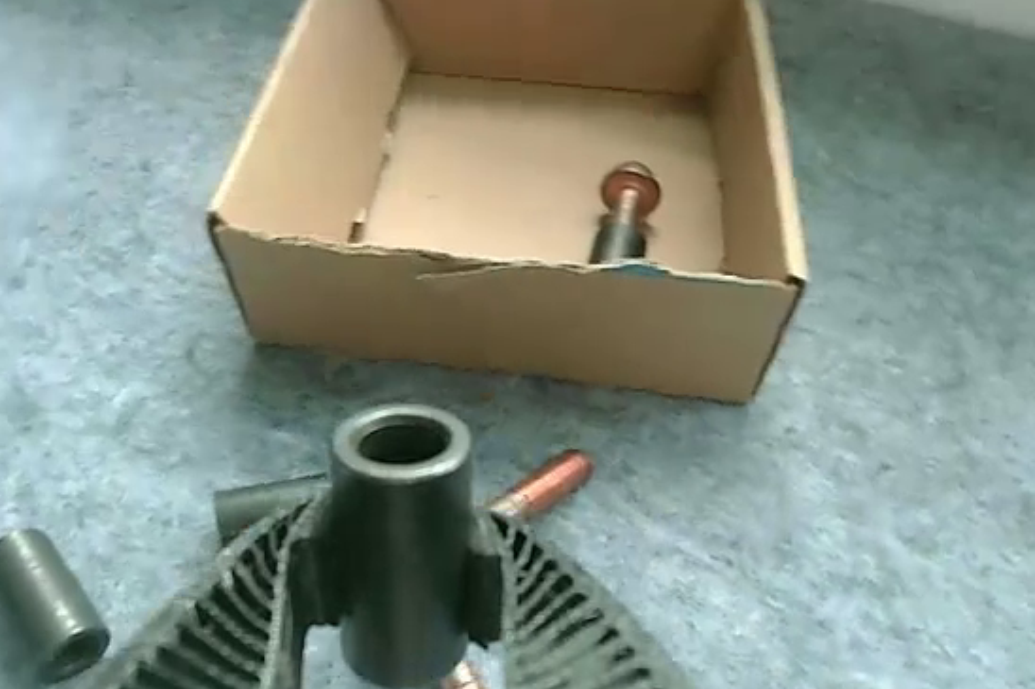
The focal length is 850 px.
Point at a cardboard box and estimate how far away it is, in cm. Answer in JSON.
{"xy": [454, 102], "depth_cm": 34.0}
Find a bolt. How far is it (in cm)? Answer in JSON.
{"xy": [629, 189], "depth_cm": 28.4}
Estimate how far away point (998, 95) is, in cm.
34.5
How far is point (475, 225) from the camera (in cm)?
29.6
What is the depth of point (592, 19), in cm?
32.3
